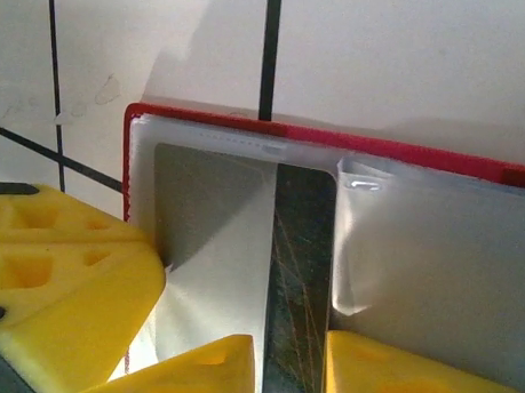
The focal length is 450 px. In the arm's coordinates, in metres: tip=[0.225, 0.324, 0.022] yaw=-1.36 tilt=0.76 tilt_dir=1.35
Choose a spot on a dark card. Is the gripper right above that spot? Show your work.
Dark card: pixel (300, 242)
Spot straight below the gripper: (305, 345)
Gap right in the image ≈ 0.000 m
Gap up in the image ≈ 0.023 m
Image right, in the arm's axes = (cos(yaw), sin(yaw)) = (cos(-1.36), sin(-1.36)) = (0.209, -0.978)
Image up, in the arm's axes = (-sin(yaw), cos(yaw)) = (0.978, 0.209)
Move = gap right · image right + gap up · image up = 0.000 · (0.209, -0.978) + 0.023 · (0.978, 0.209) = (0.022, 0.005) m
Goal = tip + move = (0.225, 0.324) + (0.022, 0.005) = (0.247, 0.329) m
Distance to move = √(0.022² + 0.005²) = 0.023 m
Lined up (within 0.02 m)? 0.023 ≥ 0.02, so no
